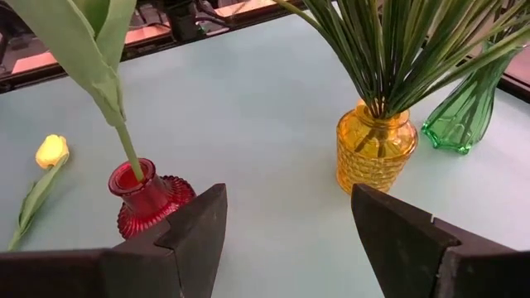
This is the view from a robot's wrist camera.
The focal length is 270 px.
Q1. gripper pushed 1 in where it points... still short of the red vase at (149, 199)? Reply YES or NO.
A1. YES

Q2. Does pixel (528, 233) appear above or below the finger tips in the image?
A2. below

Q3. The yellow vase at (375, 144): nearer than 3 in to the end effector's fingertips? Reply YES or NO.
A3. NO

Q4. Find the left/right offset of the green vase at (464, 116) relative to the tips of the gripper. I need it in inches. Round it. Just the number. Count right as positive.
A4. 8

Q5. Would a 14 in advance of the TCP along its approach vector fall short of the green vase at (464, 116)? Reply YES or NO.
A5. NO

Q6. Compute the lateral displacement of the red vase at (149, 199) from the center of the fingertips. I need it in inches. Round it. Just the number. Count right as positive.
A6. -3

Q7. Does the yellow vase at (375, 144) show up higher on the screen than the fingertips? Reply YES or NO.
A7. YES

